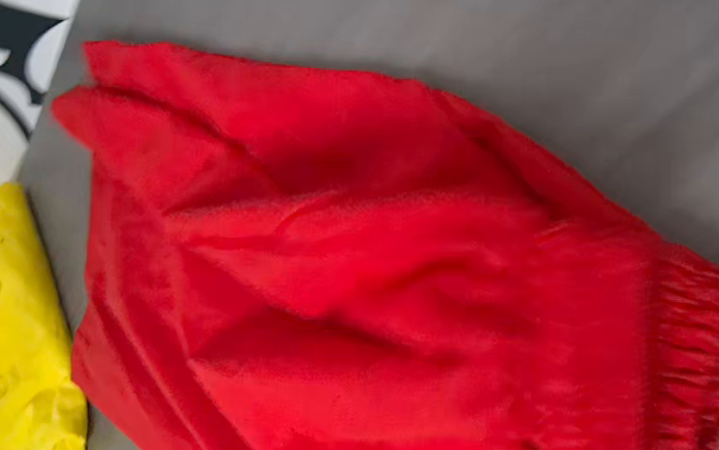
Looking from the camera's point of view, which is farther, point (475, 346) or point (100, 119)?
point (100, 119)

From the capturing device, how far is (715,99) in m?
0.205

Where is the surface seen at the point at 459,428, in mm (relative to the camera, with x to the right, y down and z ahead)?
(46, 88, 257)

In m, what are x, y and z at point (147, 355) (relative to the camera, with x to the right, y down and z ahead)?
(-0.162, 0.096, 0.456)

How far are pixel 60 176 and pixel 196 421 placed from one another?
361 mm

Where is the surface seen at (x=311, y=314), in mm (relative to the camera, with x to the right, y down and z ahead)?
(-27, 50, 335)

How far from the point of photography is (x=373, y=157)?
0.311 meters

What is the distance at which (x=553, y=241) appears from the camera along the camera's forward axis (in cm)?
22.4

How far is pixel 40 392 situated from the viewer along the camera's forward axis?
65.0 centimetres

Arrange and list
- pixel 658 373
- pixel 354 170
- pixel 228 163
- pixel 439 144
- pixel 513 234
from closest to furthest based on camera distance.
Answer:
1. pixel 658 373
2. pixel 513 234
3. pixel 439 144
4. pixel 354 170
5. pixel 228 163

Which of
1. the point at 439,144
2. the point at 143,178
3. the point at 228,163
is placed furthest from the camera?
the point at 143,178

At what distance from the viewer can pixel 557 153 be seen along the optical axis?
24.9 cm

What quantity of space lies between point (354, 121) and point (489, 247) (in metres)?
0.114

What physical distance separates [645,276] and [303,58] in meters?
0.241

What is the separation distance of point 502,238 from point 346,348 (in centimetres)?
10.9

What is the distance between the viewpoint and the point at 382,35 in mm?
318

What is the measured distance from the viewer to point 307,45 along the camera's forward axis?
14.23 inches

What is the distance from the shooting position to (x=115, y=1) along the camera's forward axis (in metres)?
0.536

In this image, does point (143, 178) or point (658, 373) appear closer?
point (658, 373)

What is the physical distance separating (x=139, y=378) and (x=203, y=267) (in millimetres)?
146

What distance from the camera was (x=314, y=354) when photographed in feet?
1.042

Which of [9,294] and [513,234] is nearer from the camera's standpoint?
[513,234]

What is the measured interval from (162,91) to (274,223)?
0.186 meters
